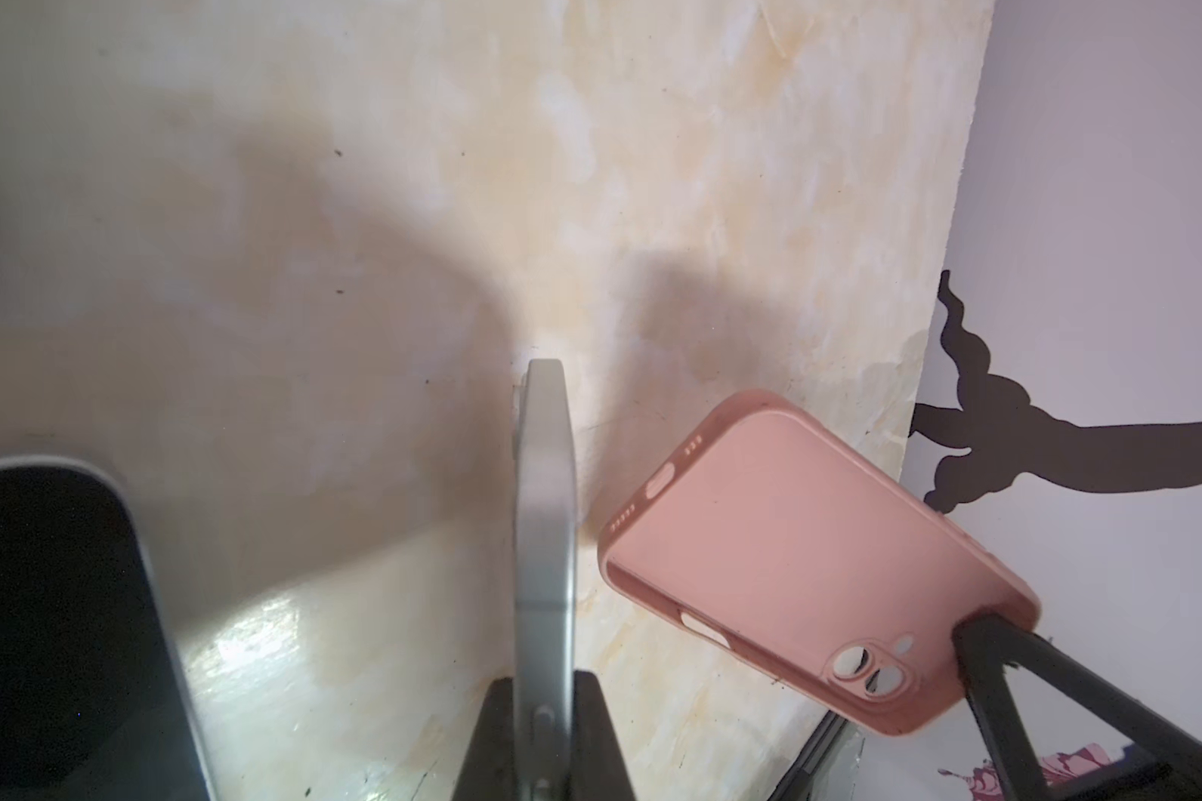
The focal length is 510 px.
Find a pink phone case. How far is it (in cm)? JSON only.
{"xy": [766, 540], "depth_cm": 16.0}
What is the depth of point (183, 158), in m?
0.080
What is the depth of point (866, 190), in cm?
27.1
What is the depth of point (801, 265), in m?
0.235
